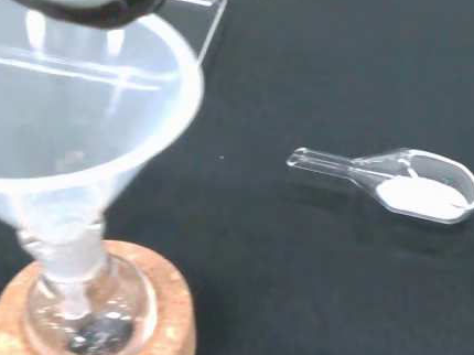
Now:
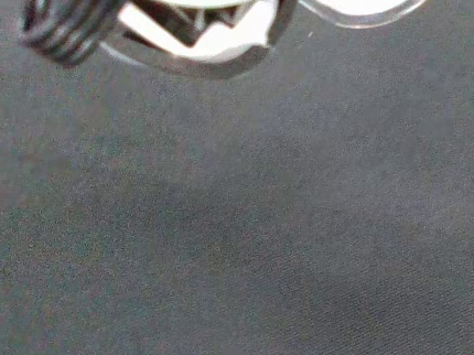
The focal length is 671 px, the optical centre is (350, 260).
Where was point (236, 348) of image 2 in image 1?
[435, 336]
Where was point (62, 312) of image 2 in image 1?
[345, 317]
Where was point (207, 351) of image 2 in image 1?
[420, 337]
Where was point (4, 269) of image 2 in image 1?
[313, 295]
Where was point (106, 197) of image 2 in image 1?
[356, 260]
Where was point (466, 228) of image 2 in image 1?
out of view
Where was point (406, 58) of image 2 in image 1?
out of view
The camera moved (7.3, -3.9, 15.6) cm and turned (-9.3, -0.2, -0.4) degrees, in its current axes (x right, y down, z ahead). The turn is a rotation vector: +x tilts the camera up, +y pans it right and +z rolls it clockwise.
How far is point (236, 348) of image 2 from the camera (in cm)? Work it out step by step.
Match in image 1: (435, 336)
Lens distortion: small
Corrected for the turn = (435, 336) rotated by (9.3, 0.2, 0.4) degrees = (437, 227)
Disparity in x = 437 - 236 = 201 px
Pixels from centre = 437 - 350 = 87 px
Depth = (focal length * move right - pixels from centre * move ahead) / disparity = (671 * 7.3 - 87 * 15.6) / 201 = (4898.3 - 1357.2) / 201 = 3541.1 / 201 = 17.6 cm
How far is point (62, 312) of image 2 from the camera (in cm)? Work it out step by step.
Match in image 1: (345, 317)
Lens distortion: small
Corrected for the turn = (345, 317) rotated by (9.3, 0.2, 0.4) degrees = (347, 208)
Disparity in x = 347 - 62 = 285 px
Pixels from centre = 347 - 350 = -3 px
Depth = (focal length * move right - pixels from centre * move ahead) / disparity = (671 * 7.3 - (-3) * 15.6) / 285 = (4898.3 - (-46.8)) / 285 = 4945.1 / 285 = 17.4 cm
